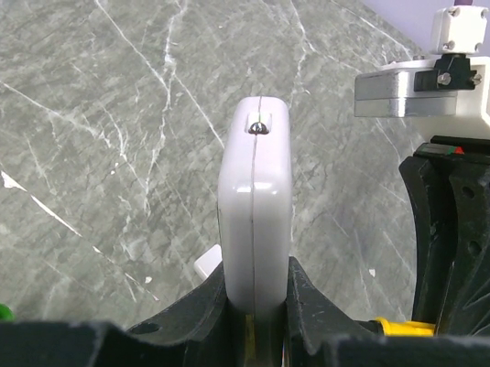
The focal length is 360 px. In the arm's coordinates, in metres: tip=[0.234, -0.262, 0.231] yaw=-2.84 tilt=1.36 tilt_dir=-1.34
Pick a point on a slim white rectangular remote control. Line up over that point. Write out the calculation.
Slim white rectangular remote control: pixel (255, 202)
Spot straight below the gripper: (208, 340)
Gap right in the picture ~ -0.020 m (as if seen from straight overhead; perspective puts the point's pixel right of the landing spot)
Gap up in the picture ~ -0.015 m (as if seen from straight overhead; perspective puts the point's pixel above the landing spot)
Picture right, in the arm's axes = (cos(yaw), sin(yaw)) = (cos(-2.84), sin(-2.84)) = (-0.955, -0.297)
Picture up, in the arm's axes = (-sin(yaw), cos(yaw)) = (0.297, -0.955)
Move = gap right * picture right + gap up * picture up = -0.020 * (-0.955, -0.297) + (-0.015) * (0.297, -0.955) = (0.015, 0.020) m
New position = tip + move = (0.234, -0.262) + (0.015, 0.020) = (0.249, -0.242) m
Length of the move = sqrt(0.015**2 + 0.020**2) = 0.025 m
Already lined up (within 0.02 m)? 0.025 >= 0.02, so no
